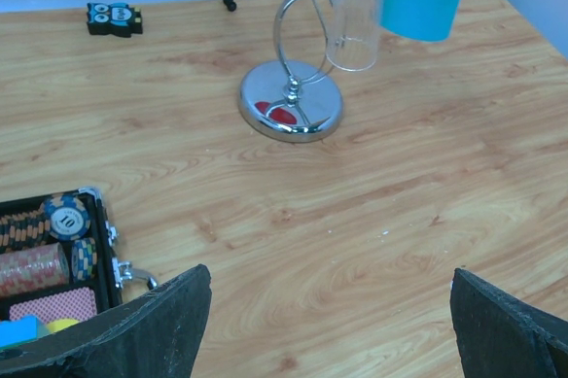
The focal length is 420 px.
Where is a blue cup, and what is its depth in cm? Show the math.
Location: (417, 11)
Edges: (381, 16), (454, 16)
Apparent span = 454 - 381 = 73 px
Actual span ≈ 7.3 cm
Distance = focal length × actual span / apparent span = 420 × 7.3 / 73 = 42.0 cm
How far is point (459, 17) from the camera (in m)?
0.829
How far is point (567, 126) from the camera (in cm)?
71.8
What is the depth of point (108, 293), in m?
0.371
